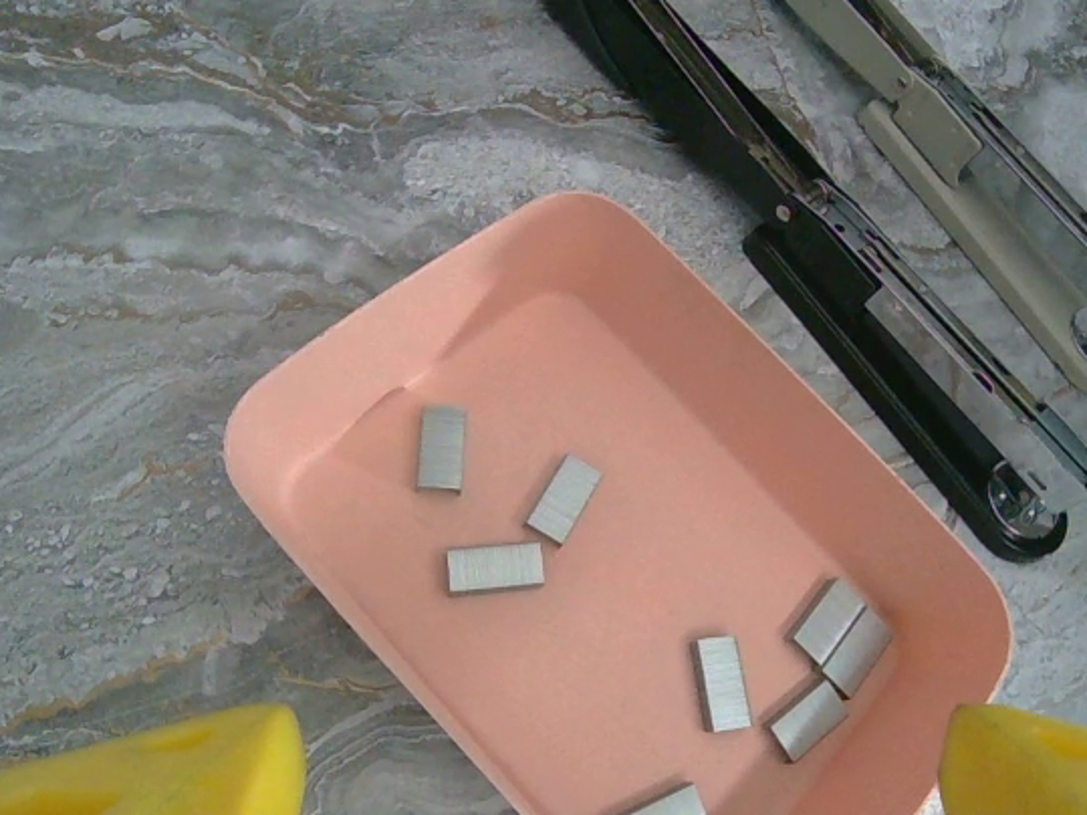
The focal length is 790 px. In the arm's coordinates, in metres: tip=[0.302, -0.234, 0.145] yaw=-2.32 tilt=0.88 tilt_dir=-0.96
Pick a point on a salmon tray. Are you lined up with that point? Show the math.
Salmon tray: at (622, 372)
Spot straight below the gripper: (507, 775)
Offset right in the picture ≈ 0.031 m
Offset up in the picture ≈ 0.121 m
Picture right, in the arm's axes = (cos(yaw), sin(yaw)) = (cos(-2.32), sin(-2.32)) = (-0.681, -0.732)
Picture up, in the arm's axes = (-sin(yaw), cos(yaw)) = (0.732, -0.681)
Move = offset right · picture right + offset up · picture up = 0.031 · (-0.681, -0.732) + 0.121 · (0.732, -0.681) = (0.067, -0.105) m
Target = tip + move = (0.302, -0.234) + (0.067, -0.105) = (0.369, -0.339) m
Distance to move = √(0.067² + (-0.105)²) = 0.125 m
Lined up (within 0.02 m)? 0.125 ≥ 0.02, so no
